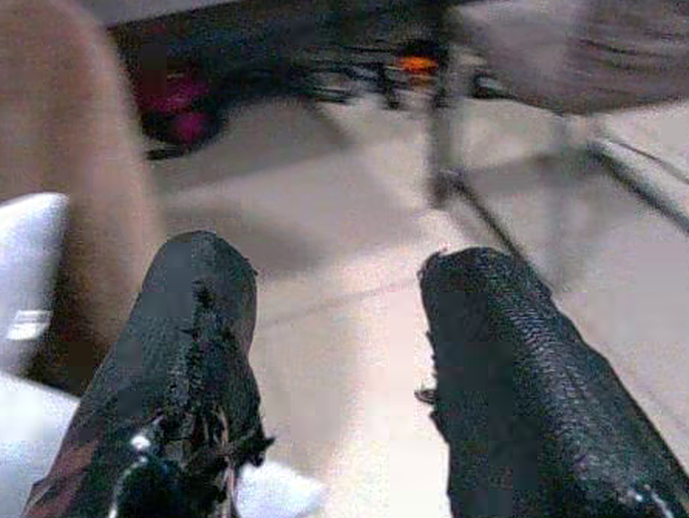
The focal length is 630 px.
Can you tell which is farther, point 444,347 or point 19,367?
point 19,367

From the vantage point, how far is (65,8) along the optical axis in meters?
0.66

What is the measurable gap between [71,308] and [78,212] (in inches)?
3.19

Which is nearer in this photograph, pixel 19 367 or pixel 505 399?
pixel 505 399

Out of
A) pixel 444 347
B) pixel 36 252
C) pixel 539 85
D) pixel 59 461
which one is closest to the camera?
pixel 59 461

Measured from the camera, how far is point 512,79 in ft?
3.44

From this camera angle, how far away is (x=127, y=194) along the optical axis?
579mm

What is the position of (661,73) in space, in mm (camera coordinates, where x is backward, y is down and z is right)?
(-913, -265, 449)

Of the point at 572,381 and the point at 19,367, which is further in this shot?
the point at 19,367

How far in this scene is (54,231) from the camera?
496 mm

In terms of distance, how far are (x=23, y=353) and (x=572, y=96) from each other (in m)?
0.81

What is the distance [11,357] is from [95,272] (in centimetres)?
9.1

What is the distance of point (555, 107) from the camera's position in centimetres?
97.3

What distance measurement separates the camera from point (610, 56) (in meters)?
0.89

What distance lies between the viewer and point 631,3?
2.748ft

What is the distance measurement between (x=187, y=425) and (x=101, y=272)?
0.50 metres

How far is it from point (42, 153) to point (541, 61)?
782 millimetres

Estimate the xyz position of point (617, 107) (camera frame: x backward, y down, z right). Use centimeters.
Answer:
(-95.5, -22.7, 40.4)

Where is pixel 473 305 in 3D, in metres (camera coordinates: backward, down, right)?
(-0.084, 0.006, 0.017)

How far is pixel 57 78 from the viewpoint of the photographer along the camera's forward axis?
57.6cm

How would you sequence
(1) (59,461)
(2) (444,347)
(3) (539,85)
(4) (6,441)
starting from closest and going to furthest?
(1) (59,461) < (2) (444,347) < (4) (6,441) < (3) (539,85)

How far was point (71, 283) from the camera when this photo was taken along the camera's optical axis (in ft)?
1.67

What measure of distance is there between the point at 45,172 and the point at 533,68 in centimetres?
77.3
